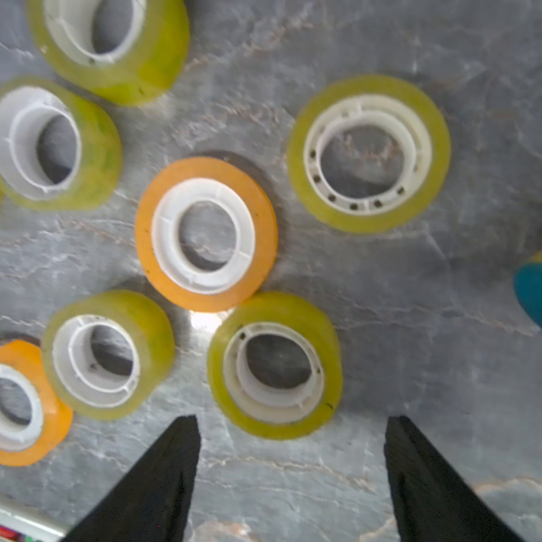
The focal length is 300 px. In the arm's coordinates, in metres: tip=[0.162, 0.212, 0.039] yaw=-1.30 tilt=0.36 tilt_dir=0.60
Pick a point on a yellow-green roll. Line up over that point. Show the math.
Yellow-green roll: pixel (276, 366)
Going straight down, the gripper lands at: (295, 405)
Gap right in the picture ≈ -0.010 m
Gap up in the picture ≈ 0.007 m
Picture right, in the arm's axes = (cos(yaw), sin(yaw)) = (cos(-1.30), sin(-1.30)) = (0.267, -0.964)
Picture up, in the arm's axes = (-sin(yaw), cos(yaw)) = (0.964, 0.267)
Move = gap right * picture right + gap up * picture up = -0.010 * (0.267, -0.964) + 0.007 * (0.964, 0.267) = (0.004, 0.012) m
Goal = tip + move = (0.162, 0.212) + (0.004, 0.012) = (0.166, 0.224) m
Length of the move = sqrt(0.004^2 + 0.012^2) = 0.013 m
Lined up before moving (within 0.02 m)? 0.013 < 0.02, so yes
